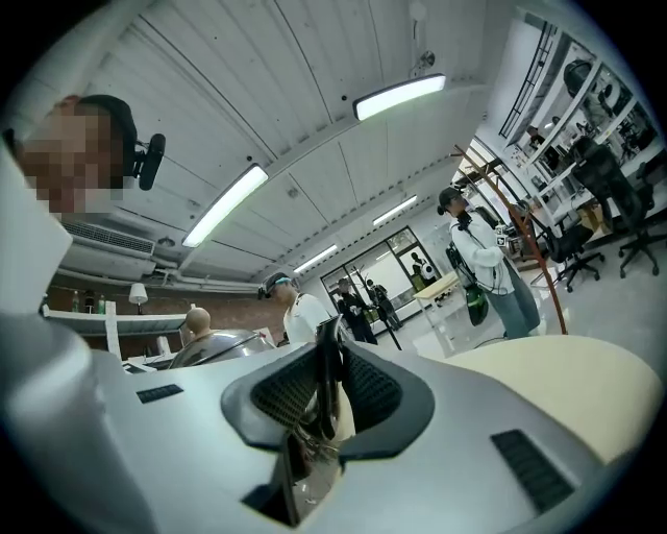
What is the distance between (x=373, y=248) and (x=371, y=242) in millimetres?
202

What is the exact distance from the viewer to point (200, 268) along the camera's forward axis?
8.017 ft

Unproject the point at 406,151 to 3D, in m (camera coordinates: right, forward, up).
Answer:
(1.349, 2.317, 2.033)

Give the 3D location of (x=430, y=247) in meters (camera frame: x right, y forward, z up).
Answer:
(2.940, 4.218, 0.524)

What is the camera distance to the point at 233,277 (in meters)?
3.38

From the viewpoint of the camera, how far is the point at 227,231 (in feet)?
6.96

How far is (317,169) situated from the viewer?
1.97 metres

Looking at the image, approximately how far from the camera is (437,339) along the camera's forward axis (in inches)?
86.90

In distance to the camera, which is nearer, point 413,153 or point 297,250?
point 413,153

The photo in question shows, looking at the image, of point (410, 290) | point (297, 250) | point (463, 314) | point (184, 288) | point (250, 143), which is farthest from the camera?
point (410, 290)

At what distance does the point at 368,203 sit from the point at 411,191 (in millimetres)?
1303

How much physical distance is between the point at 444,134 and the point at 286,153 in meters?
3.03

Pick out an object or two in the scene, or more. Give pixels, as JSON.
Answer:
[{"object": "spout", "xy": [331, 377]}, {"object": "lid", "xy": [214, 346]}]

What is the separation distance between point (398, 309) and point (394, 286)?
686 mm

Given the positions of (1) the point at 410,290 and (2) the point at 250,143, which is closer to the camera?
(2) the point at 250,143

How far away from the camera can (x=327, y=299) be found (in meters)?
4.70

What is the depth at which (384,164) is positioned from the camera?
7.966 feet

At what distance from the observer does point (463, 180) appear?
4.45 m
